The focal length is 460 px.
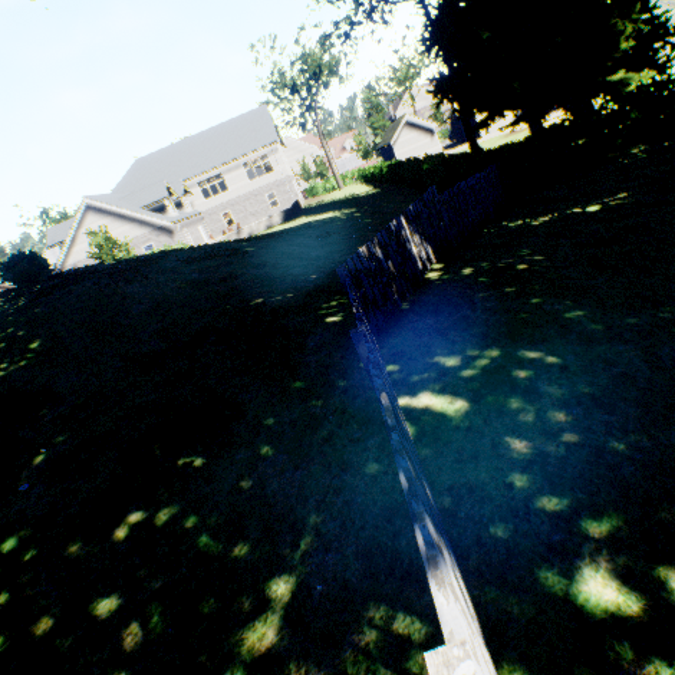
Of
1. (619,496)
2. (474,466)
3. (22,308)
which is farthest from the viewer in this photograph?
(22,308)

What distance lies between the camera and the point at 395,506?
3.60 metres

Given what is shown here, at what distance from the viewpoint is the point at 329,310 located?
809cm

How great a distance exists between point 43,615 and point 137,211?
37.9 meters

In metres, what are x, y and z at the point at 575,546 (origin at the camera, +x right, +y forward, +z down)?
(1.46, 2.90, 1.26)

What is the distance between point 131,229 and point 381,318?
36741mm

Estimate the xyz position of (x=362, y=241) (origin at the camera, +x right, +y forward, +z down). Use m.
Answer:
(1.02, 18.05, -3.87)

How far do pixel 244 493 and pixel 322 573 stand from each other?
4.20 ft

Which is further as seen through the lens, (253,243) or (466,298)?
(253,243)

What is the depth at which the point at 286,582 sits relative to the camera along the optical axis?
3.34 metres

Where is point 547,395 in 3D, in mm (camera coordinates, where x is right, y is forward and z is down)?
(1923, 4202, 515)

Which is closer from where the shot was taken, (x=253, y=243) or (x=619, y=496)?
(x=619, y=496)

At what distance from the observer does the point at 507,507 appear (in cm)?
325

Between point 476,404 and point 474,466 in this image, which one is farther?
point 476,404

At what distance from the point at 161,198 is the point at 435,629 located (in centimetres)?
4072

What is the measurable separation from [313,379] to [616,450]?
340cm

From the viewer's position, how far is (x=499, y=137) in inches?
1683

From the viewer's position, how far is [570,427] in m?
3.79

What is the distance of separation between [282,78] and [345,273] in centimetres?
6615

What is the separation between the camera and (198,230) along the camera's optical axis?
4430cm

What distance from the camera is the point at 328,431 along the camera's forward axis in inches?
187

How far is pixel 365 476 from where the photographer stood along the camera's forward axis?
400cm

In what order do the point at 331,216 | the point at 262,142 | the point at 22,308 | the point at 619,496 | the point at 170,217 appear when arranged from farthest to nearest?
1. the point at 262,142
2. the point at 170,217
3. the point at 331,216
4. the point at 22,308
5. the point at 619,496
